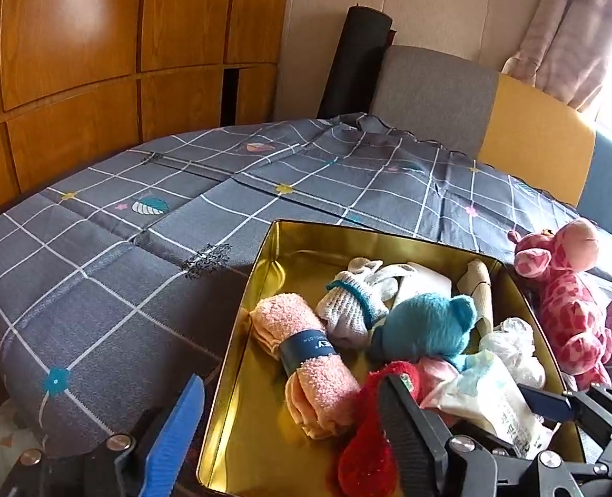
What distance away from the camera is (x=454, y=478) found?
0.061m

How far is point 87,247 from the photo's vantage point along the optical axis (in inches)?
13.19

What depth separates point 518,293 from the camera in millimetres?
294

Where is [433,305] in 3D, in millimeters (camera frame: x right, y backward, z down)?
(95, -224, 40)

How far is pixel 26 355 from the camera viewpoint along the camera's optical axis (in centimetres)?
20.1

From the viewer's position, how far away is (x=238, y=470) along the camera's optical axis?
6.67 inches

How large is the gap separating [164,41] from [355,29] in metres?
0.658

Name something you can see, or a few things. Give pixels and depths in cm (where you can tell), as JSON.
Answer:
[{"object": "gold tin box", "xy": [239, 346]}, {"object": "blue plush", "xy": [424, 325], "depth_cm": 22.0}, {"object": "pink spotted plush giraffe", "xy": [566, 293], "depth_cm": 27.7}, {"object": "red sock", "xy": [368, 457], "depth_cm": 15.7}, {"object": "white-and-blue sock", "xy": [350, 309], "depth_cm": 25.3}, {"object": "rolled pink towel", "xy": [313, 362], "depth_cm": 21.0}]

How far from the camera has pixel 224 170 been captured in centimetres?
54.8

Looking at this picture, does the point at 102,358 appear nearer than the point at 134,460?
No

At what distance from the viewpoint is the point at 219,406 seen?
6.87 inches

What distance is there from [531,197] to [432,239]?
488mm

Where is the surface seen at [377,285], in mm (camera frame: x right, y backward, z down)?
(64, -283, 32)

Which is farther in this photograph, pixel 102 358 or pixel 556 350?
pixel 556 350

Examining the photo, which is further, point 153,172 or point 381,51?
point 381,51

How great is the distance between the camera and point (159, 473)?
0.063 meters

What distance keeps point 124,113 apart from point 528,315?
92.8 centimetres

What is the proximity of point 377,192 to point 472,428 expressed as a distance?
17.46 inches
